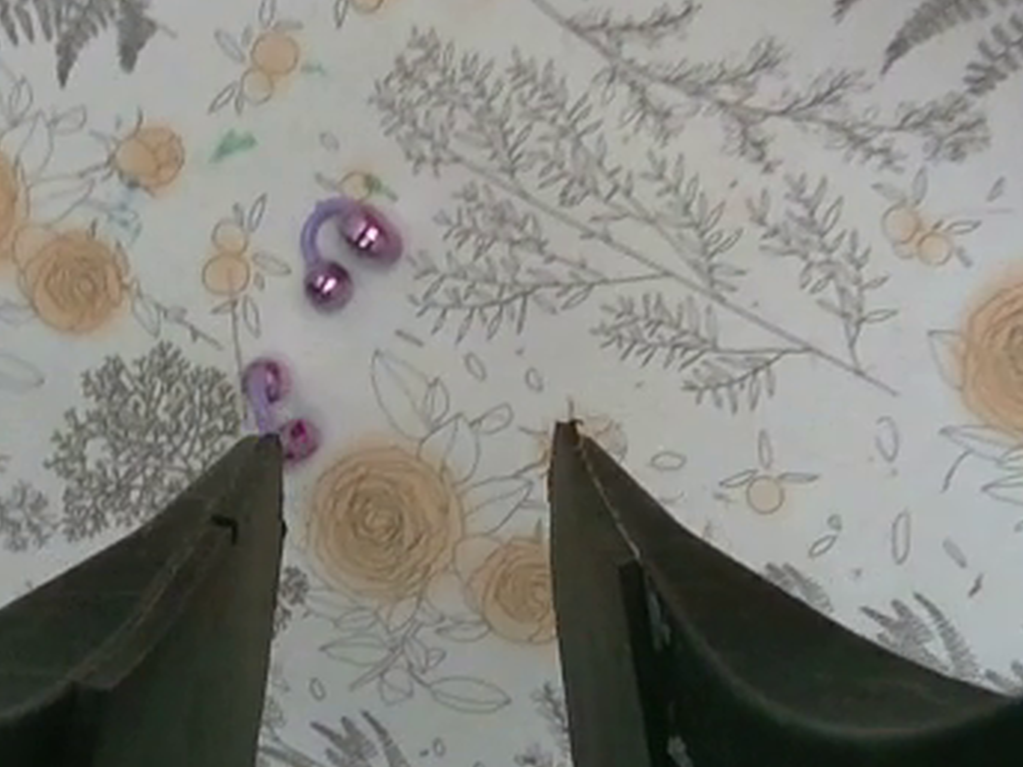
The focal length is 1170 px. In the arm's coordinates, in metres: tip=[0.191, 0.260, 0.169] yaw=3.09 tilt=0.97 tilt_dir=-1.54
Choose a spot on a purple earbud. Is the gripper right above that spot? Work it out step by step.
Purple earbud: at (370, 233)
Spot straight below the gripper: (495, 445)
Offset right in the image ≈ -0.030 m
Offset up in the image ≈ 0.054 m
Image right, in the arm's axes = (cos(yaw), sin(yaw)) = (cos(3.09), sin(3.09)) = (-0.999, 0.052)
Image up, in the arm's axes = (-sin(yaw), cos(yaw)) = (-0.052, -0.999)
Move = offset right × image right + offset up × image up = -0.030 × (-0.999, 0.052) + 0.054 × (-0.052, -0.999) = (0.027, -0.056) m
Goal = tip + move = (0.191, 0.260) + (0.027, -0.056) = (0.218, 0.204) m
Length of the move = √(0.027² + (-0.056)²) = 0.062 m
Lined up (within 0.02 m)? 0.062 ≥ 0.02, so no
